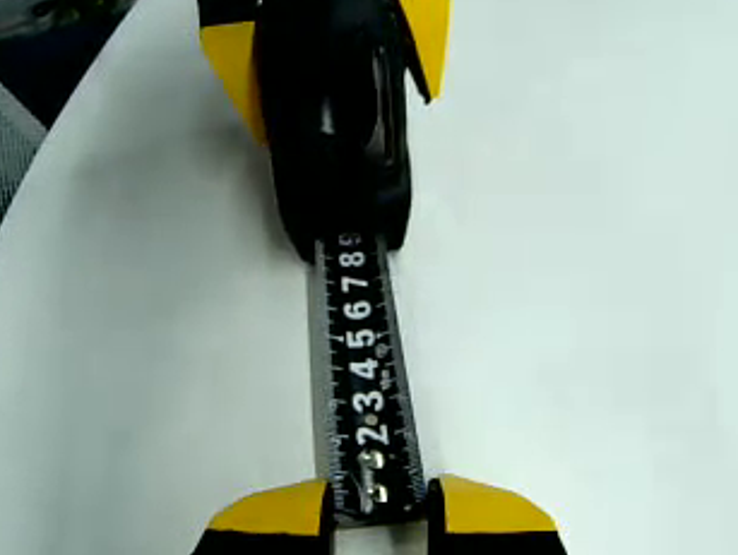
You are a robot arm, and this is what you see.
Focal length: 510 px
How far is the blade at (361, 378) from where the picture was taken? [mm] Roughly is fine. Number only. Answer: 138
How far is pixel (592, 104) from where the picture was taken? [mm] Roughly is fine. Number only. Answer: 227
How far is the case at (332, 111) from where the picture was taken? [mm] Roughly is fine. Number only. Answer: 144
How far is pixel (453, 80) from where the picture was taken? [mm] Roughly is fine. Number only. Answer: 242
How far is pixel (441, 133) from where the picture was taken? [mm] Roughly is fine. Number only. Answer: 216
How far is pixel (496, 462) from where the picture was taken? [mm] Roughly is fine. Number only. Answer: 131
